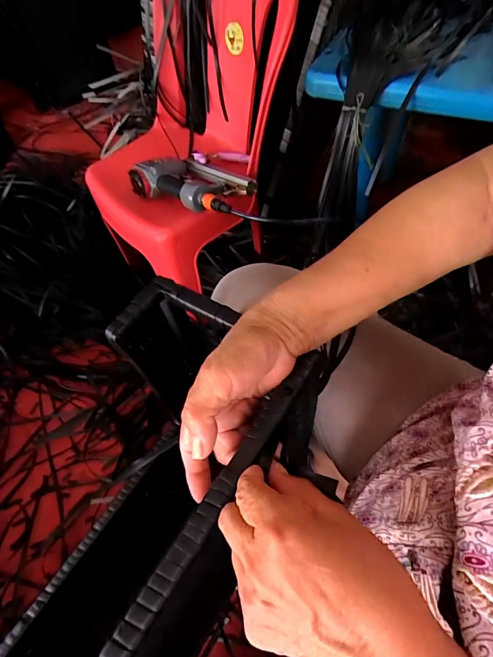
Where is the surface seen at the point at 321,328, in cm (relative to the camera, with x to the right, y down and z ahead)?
(6.0, 0.1, 29.1)

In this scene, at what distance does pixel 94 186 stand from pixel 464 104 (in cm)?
73.4

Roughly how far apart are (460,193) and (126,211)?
0.669 meters

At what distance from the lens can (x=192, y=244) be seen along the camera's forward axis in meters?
0.763

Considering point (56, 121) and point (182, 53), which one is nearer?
point (182, 53)

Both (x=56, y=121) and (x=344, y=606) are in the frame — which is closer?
(x=344, y=606)

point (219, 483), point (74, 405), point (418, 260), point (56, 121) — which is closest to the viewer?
point (219, 483)

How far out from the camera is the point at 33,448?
0.803 metres

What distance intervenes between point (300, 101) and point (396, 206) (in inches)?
24.88

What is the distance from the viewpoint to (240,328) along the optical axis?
266 millimetres

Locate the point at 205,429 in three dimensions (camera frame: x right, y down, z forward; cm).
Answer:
(-2.7, 6.7, 23.7)

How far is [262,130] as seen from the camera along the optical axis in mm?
758

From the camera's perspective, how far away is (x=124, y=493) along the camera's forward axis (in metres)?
0.506

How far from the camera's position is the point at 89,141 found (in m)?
1.558

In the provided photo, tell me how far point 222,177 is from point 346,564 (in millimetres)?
735

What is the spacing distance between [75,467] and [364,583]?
775mm

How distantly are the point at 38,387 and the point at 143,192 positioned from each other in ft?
1.714

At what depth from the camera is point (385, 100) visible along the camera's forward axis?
64.8cm

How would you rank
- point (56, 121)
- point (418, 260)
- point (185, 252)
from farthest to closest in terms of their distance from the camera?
1. point (56, 121)
2. point (185, 252)
3. point (418, 260)

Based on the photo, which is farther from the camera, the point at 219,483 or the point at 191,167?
the point at 191,167

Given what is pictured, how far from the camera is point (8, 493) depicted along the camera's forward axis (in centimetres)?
76.8

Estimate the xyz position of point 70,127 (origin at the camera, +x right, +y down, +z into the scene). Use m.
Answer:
(-0.783, -0.892, 1.687)

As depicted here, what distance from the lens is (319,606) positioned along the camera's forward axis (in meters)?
0.171
